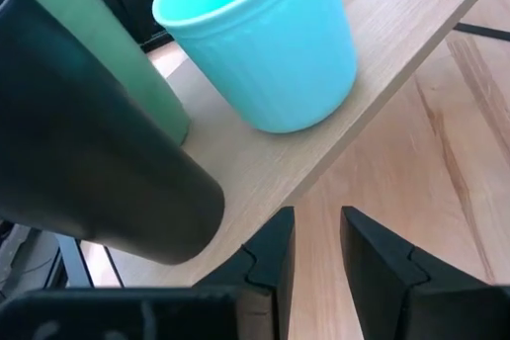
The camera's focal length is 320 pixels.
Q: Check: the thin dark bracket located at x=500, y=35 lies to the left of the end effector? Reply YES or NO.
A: NO
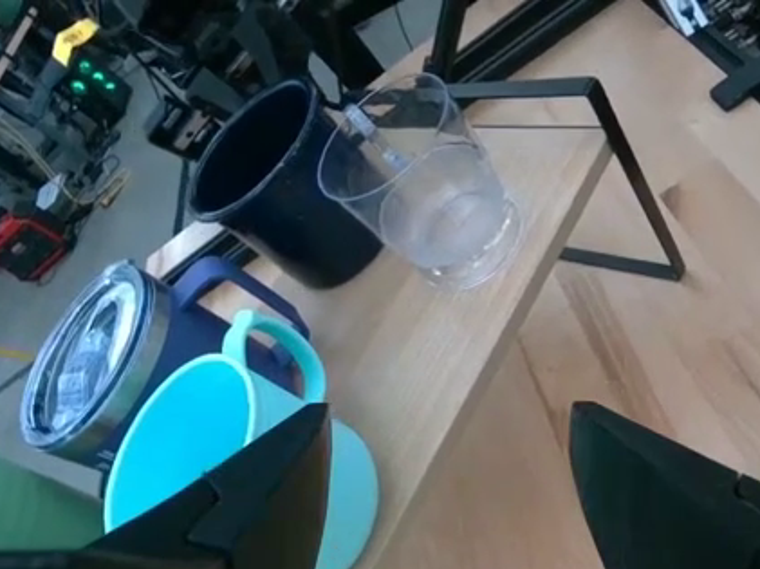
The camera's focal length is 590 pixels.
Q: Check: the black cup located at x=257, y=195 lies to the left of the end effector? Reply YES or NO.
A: YES
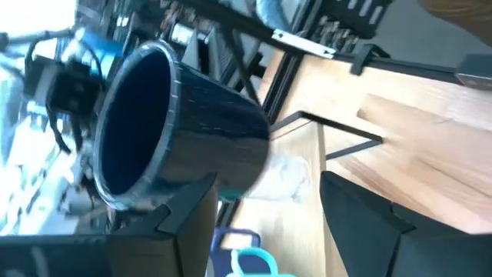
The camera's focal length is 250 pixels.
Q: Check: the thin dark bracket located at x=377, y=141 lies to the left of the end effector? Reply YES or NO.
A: NO
